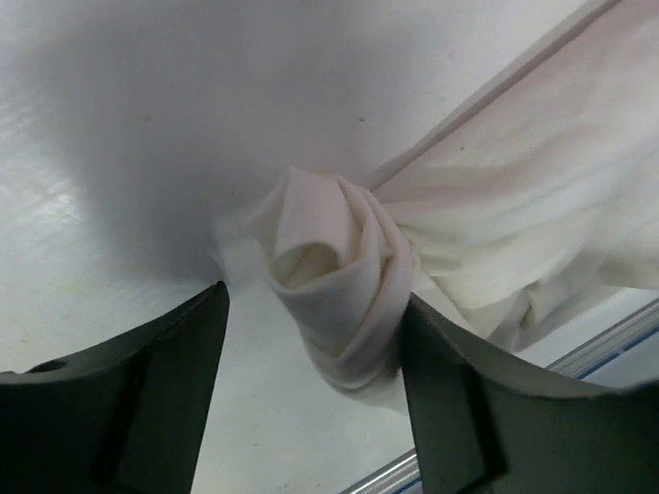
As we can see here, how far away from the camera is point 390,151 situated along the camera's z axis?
0.144 metres

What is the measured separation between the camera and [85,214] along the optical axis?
0.116 meters

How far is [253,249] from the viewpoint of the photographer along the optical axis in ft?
0.487

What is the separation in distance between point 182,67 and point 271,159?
0.121ft

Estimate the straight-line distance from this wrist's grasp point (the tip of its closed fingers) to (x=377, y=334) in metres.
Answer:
0.032

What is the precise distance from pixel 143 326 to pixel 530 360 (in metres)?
0.324

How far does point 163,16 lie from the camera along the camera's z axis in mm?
94

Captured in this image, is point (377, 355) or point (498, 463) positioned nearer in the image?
point (498, 463)

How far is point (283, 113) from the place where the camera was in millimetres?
120

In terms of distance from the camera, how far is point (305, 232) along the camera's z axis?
11.4 centimetres

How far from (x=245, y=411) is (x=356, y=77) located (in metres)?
0.177

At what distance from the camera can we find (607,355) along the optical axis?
40.3 centimetres

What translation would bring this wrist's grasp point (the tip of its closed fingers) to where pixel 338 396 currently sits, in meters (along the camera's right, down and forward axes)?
(0.012, 0.073, 0.097)

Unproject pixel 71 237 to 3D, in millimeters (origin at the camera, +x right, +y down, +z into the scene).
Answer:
(-76, -4, 119)

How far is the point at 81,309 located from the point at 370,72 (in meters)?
0.123

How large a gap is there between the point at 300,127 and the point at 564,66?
0.100 metres

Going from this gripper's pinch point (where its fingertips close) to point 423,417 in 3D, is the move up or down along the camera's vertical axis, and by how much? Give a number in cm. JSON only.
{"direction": "down", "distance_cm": 2.7}

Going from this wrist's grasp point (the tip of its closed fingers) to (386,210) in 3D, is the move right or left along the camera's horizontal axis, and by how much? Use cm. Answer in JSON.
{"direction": "right", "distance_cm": 2.7}

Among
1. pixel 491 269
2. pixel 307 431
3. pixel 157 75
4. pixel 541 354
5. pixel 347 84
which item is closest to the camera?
pixel 157 75

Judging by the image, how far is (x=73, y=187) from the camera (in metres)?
0.110

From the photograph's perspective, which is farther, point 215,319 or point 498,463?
point 215,319

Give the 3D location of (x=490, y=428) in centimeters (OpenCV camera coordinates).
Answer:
(2.6, 2.8, 6.3)

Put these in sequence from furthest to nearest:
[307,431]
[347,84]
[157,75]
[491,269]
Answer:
1. [307,431]
2. [491,269]
3. [347,84]
4. [157,75]

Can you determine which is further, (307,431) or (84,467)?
(307,431)

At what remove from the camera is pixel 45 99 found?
0.095 metres

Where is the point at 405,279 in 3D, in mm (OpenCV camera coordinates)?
(24, 9, 128)

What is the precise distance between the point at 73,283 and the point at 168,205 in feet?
0.135
